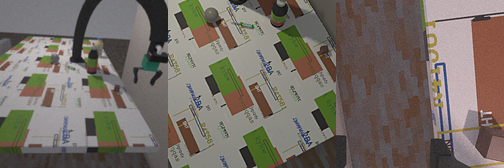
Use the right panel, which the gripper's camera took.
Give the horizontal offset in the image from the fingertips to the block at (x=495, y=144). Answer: right 9.6 centimetres
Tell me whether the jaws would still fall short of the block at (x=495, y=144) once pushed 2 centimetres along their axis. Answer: yep
